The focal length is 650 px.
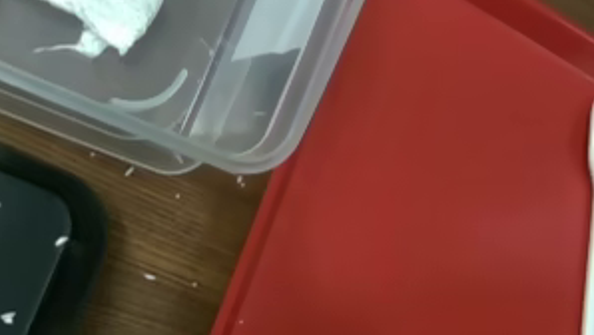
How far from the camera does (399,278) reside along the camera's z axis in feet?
1.152

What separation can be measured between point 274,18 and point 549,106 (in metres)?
0.205

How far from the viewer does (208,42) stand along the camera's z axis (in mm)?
299

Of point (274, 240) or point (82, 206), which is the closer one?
point (82, 206)

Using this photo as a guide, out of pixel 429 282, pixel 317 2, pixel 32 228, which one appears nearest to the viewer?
pixel 317 2

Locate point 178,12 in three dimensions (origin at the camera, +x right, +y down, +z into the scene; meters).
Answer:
(-0.055, -0.071, 0.293)

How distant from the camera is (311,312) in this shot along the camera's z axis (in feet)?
1.080

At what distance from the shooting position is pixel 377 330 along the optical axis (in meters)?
0.346

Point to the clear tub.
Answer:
[284,24]

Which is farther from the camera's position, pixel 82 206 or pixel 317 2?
pixel 82 206

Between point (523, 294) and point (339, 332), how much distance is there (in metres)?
0.119

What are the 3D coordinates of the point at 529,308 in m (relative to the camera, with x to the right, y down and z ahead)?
(0.131, 0.081, 0.390)

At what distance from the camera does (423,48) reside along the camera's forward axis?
0.355 metres

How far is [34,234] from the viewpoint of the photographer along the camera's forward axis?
270 millimetres

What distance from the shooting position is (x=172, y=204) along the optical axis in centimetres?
29.9

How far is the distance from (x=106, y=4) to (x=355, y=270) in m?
0.180

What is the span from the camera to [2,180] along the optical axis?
0.263m

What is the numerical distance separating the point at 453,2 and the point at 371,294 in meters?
0.161
